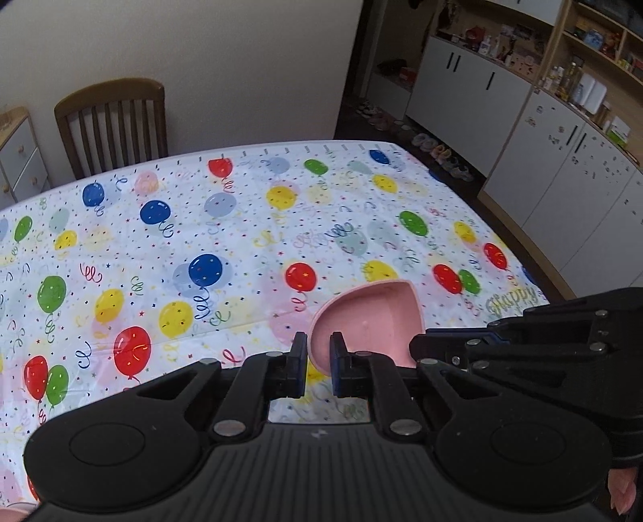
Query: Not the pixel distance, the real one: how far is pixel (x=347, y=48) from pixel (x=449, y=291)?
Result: 1132 millimeters.
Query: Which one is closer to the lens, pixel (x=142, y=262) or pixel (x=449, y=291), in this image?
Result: Pixel (x=142, y=262).
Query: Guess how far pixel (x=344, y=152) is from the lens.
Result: 525 millimeters.
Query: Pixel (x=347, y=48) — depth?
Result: 997 millimeters.
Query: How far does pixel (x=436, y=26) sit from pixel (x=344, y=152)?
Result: 2277 millimeters.
